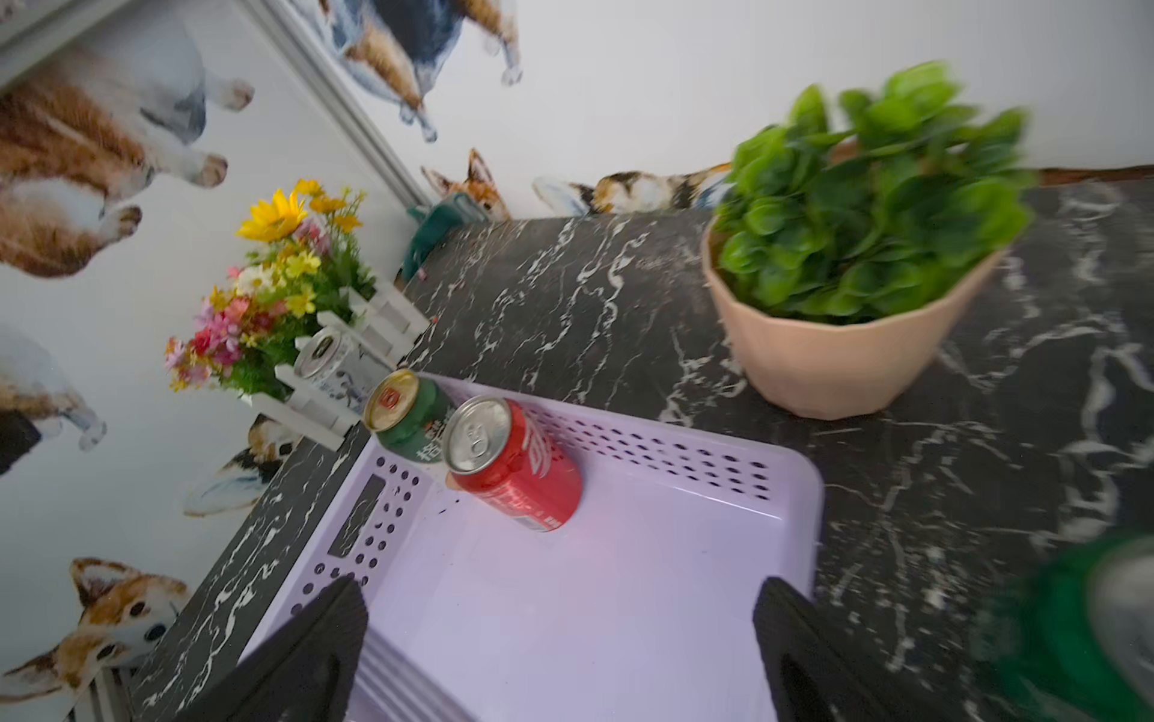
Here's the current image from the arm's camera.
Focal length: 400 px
[request] Turn this picture through a half turn: is the silver can at (334, 364) then on the right or left of it?
[reply] right
[request] If the camera pans steadily, which direction, right or left, makes the silver can at (334, 364) drop out of view soonest?
[reply] right
